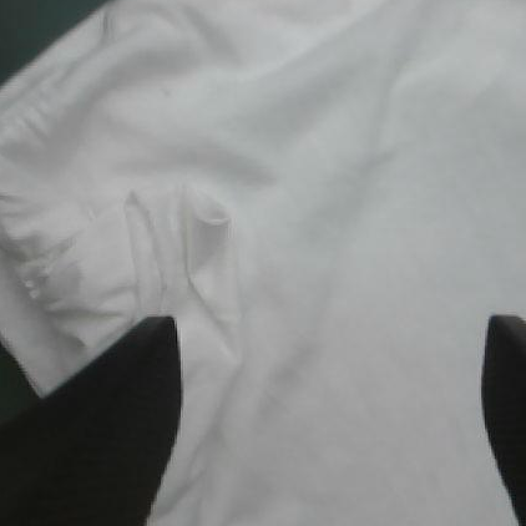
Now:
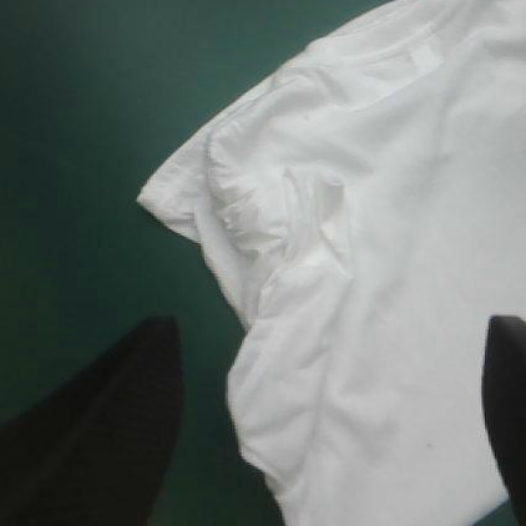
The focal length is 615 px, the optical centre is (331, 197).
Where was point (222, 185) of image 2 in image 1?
[12, 231]
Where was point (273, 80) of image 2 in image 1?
[108, 23]
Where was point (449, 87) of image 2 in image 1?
[398, 40]
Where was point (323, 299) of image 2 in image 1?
[195, 399]
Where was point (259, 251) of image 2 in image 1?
[85, 336]
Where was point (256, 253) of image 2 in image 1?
[80, 337]
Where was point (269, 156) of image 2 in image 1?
[100, 164]
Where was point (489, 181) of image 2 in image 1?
[449, 191]
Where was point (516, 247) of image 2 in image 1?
[481, 289]
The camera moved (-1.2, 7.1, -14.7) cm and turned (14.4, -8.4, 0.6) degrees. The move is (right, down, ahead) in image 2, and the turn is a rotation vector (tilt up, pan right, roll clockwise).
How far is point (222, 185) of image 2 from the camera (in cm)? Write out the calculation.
In image 1: (12, 231)
Lens distortion: small
Without the rotation = (12, 231) rotated by (-14.4, 8.4, -0.6) degrees = (109, 387)
Disparity in y = 387 - 185 = 202 px
Pixels from centre = 387 - 197 = 190 px
Depth = (focal length × move down - pixels from centre × move ahead) / disparity = (615 × 7.1 - 190 × (-14.7)) / 202 = (4366.5 - (-2793)) / 202 = 7159.5 / 202 = 35.4 cm
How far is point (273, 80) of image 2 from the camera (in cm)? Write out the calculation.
In image 1: (108, 23)
Lens distortion: small
Without the rotation = (108, 23) rotated by (-14.4, 8.4, -0.6) degrees = (211, 188)
Disparity in y = 188 - 80 = 108 px
Pixels from centre = 188 - 197 = -9 px
Depth = (focal length × move down - pixels from centre × move ahead) / disparity = (615 × 7.1 - (-9) × (-14.7)) / 108 = (4366.5 - 132.3) / 108 = 4234.2 / 108 = 39.2 cm
